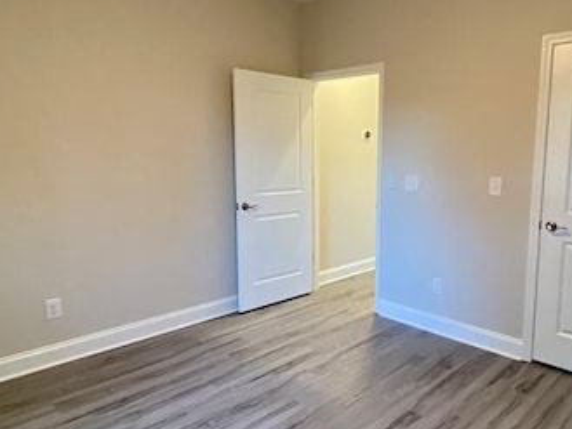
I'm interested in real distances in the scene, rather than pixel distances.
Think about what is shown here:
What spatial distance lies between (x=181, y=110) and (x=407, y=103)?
168 cm

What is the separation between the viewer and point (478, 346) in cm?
317

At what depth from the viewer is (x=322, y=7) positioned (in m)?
4.03

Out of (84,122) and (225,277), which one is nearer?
(84,122)

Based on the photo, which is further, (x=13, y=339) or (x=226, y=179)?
(x=226, y=179)

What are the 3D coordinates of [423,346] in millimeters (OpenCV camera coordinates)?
(985, 934, 3236)

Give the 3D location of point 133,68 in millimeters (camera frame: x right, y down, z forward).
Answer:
(-1003, -988, 3335)

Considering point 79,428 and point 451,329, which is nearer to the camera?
point 79,428

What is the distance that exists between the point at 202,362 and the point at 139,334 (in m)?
0.65

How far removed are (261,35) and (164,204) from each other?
1.63 m

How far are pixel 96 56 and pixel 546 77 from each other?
282cm

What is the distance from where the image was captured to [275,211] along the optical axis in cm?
413

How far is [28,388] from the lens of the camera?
293cm

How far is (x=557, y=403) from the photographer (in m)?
2.43

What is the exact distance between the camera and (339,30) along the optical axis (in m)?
3.90

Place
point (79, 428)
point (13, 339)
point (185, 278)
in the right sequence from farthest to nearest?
point (185, 278) > point (13, 339) > point (79, 428)

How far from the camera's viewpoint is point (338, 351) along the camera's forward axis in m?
3.21

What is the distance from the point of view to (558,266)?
107 inches

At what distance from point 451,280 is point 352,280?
1.69 metres

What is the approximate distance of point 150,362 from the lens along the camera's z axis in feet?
10.5

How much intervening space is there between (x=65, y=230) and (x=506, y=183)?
9.33 feet

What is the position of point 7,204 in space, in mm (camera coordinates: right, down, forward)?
(-1571, -62, 2956)

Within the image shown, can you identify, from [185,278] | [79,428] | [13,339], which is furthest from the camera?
[185,278]
